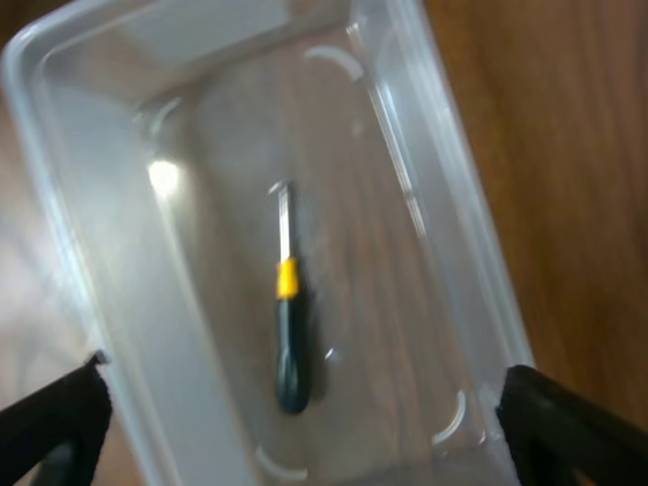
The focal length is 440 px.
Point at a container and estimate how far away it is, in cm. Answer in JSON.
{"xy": [189, 101], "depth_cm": 29.0}
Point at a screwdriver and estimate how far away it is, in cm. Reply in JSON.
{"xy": [294, 377], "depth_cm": 28.0}
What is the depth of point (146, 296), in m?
0.27
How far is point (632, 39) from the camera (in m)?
0.26
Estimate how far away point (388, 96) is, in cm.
27.8
